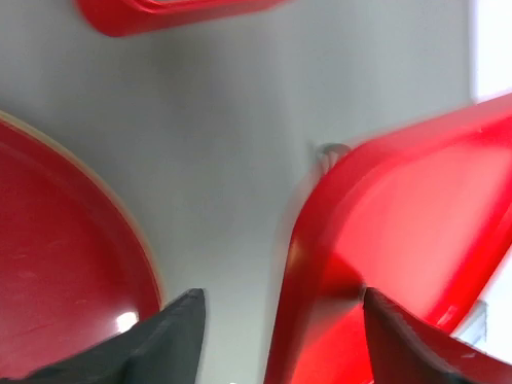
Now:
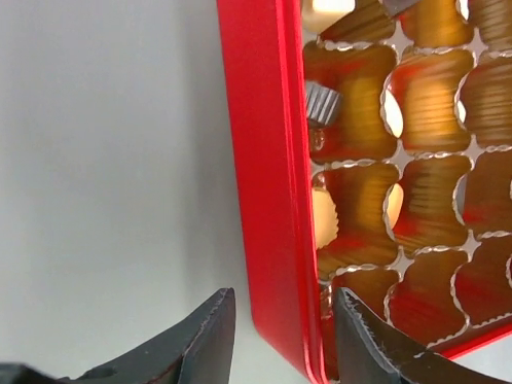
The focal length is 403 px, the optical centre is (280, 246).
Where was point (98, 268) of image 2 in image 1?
out of view
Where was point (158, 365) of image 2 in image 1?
on the gripper
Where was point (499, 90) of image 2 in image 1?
out of view
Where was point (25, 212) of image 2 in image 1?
out of view
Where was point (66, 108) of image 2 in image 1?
out of view
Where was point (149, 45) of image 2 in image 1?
out of view
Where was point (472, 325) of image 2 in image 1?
out of view
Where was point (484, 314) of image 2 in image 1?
out of view
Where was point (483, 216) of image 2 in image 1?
out of view
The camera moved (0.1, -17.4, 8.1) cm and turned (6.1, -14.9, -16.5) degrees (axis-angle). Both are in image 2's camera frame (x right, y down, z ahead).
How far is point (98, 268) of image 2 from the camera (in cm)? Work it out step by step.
Match in image 1: out of view, so can't triangulate
Depth by eye: about 16.2 cm
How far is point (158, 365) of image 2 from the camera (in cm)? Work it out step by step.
Match in image 1: it moves with the camera, so can't triangulate
Depth by eye: about 7.8 cm
